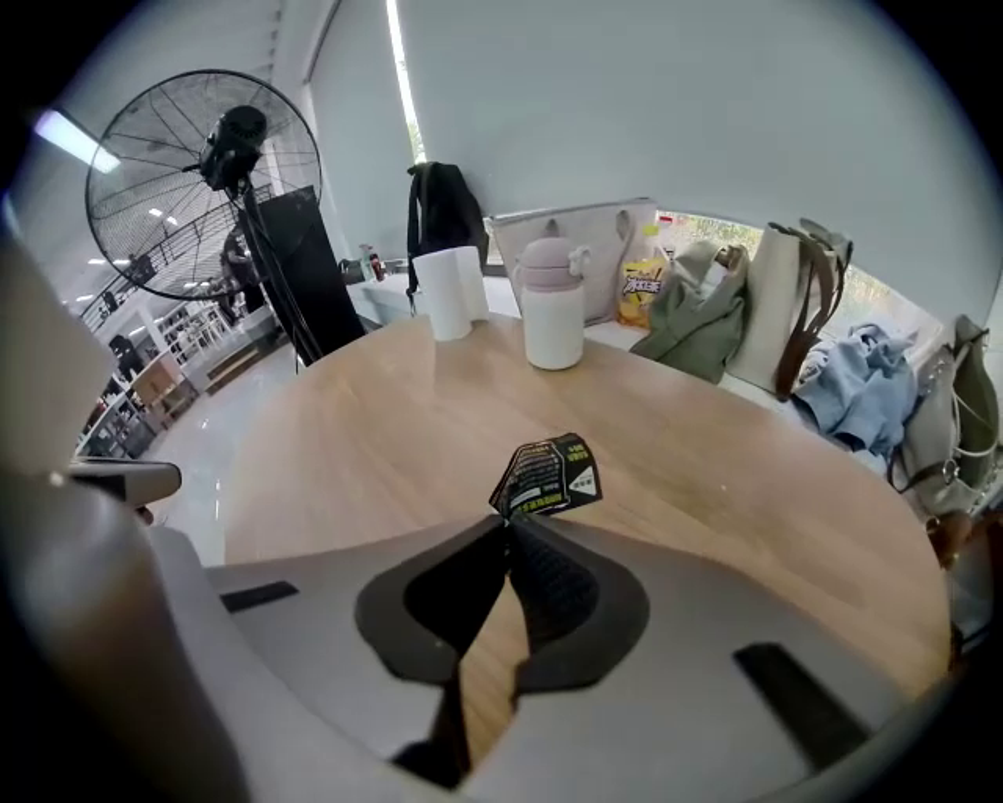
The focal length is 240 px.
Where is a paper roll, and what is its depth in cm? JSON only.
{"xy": [450, 294], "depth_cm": 32.6}
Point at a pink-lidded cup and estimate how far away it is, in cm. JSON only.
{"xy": [549, 316], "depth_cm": 22.7}
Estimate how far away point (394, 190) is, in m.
0.899
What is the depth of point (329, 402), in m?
0.286
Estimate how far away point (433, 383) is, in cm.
28.2
